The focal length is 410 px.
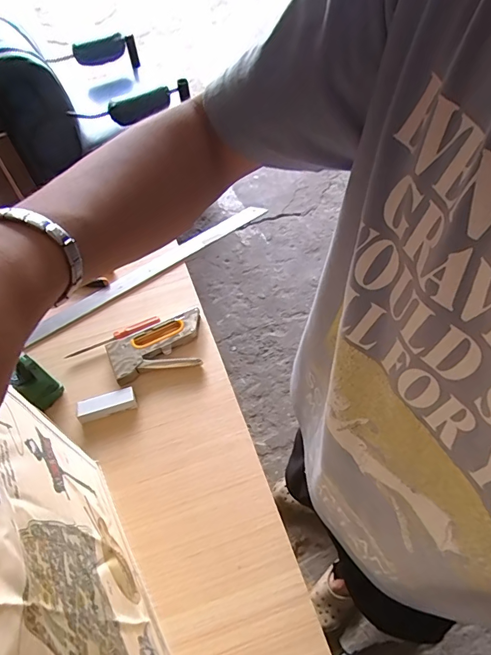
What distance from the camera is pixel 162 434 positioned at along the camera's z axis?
623 mm

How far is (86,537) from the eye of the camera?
394mm

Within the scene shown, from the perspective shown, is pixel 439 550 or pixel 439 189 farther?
pixel 439 550

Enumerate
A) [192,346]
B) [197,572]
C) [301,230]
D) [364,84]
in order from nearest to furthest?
[364,84] < [197,572] < [192,346] < [301,230]

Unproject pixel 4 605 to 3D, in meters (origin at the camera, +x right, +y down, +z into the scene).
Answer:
(-0.130, 0.150, 0.212)

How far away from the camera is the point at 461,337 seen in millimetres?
252

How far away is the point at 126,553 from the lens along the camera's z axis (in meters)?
0.491

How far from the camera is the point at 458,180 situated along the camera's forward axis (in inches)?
8.70

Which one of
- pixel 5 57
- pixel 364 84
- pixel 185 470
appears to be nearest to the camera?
pixel 364 84

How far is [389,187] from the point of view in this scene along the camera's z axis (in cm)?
26.8

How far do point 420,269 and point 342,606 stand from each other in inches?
47.07

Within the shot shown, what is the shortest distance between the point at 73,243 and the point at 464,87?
0.205 m

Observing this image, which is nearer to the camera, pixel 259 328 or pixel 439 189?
pixel 439 189

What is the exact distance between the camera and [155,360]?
690mm

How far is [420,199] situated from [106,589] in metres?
0.423

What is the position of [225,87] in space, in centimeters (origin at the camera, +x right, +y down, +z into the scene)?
(-1.5, -17.2, 30.0)

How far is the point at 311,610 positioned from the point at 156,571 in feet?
0.645

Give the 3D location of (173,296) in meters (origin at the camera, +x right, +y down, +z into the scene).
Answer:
(-0.142, -0.060, 0.803)

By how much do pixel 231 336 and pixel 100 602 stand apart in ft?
4.590

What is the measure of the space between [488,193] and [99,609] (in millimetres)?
402

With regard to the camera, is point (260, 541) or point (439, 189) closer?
point (439, 189)

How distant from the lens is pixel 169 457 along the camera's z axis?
60.1 centimetres

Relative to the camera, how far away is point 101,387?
701 millimetres
